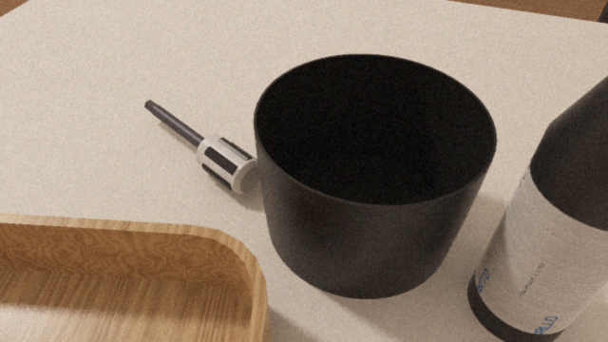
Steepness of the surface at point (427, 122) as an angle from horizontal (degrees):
88
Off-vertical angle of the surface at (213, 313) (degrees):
90
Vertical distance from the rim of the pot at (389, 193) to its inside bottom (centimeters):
7.5
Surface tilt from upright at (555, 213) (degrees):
1
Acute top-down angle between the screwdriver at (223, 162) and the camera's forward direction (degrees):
48
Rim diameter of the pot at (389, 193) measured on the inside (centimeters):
11.3
